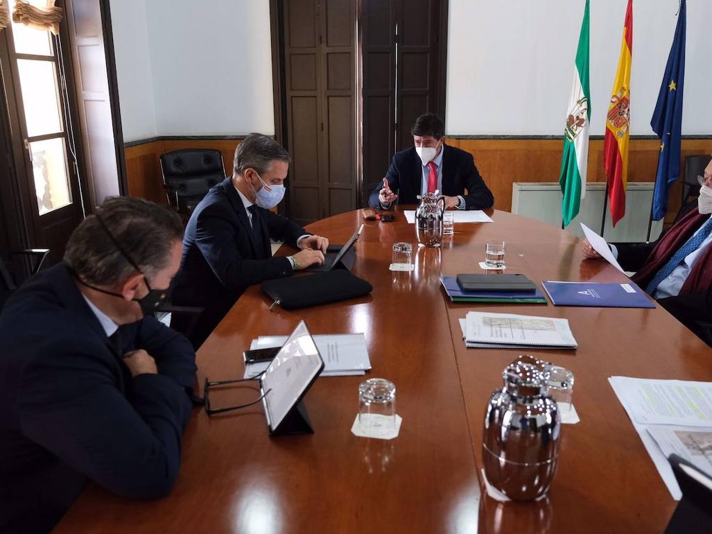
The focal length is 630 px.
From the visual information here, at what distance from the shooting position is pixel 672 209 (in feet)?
18.0

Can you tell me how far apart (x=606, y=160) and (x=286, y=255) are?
10.8ft

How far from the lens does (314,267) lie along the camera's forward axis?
8.08 ft

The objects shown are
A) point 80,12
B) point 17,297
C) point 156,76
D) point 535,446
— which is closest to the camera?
point 535,446

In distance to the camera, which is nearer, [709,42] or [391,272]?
[391,272]

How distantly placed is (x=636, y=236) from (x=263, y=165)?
4.03m

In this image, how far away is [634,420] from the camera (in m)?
1.32

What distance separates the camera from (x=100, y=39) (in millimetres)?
4663

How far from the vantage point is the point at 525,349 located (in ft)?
5.54

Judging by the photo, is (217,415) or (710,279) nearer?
(217,415)

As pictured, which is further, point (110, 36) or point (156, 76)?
point (156, 76)

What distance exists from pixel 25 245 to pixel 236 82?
257 cm

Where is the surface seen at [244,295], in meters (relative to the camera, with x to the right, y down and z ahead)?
(-0.38, 0.10, 2.15)

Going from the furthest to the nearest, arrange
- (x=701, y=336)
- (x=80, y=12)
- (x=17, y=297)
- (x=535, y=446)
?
(x=80, y=12) > (x=701, y=336) > (x=17, y=297) > (x=535, y=446)

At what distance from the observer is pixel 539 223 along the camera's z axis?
3317 mm

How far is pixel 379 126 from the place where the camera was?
18.4 feet

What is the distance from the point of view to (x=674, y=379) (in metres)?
1.52

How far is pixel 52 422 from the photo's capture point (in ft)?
3.40

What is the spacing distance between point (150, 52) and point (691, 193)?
15.9 ft

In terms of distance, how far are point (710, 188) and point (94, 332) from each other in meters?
2.26

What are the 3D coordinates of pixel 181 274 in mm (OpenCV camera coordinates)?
(-667, 31, 2400)

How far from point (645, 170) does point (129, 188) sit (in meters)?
4.35

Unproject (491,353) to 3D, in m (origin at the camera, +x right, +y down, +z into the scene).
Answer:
(0.36, 0.23, 1.67)
